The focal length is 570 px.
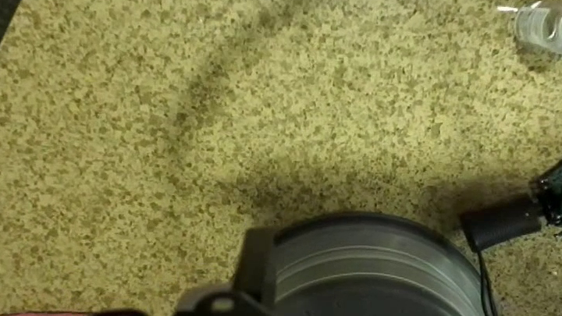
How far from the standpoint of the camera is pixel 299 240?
47.8 cm

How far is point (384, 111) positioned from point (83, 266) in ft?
0.98

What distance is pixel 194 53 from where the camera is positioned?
1.525 feet

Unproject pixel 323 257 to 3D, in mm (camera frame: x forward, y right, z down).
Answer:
(453, 34, 80)

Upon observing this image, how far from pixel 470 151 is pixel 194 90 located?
231 millimetres

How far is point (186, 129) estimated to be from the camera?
481 mm

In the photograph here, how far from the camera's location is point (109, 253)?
517 millimetres

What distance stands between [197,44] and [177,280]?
209mm

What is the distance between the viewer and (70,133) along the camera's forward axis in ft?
1.61

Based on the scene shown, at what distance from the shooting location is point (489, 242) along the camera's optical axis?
44.5 centimetres

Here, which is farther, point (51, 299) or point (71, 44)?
point (51, 299)

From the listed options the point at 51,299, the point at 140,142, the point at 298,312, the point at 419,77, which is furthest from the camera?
the point at 51,299

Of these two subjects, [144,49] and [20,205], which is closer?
[144,49]

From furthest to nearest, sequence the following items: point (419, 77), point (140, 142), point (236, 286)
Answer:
point (140, 142), point (419, 77), point (236, 286)

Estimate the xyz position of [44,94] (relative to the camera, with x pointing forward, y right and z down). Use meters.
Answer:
(0.484, -0.191, -0.051)

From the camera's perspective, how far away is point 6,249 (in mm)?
525

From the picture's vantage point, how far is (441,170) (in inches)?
18.51

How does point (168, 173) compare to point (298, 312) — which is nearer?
point (298, 312)

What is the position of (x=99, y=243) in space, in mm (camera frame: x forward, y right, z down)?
(515, -159, 76)

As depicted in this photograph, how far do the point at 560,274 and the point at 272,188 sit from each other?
0.27 meters

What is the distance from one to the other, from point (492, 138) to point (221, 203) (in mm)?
234

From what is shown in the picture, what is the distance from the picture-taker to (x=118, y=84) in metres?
0.48

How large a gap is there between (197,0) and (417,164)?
218mm
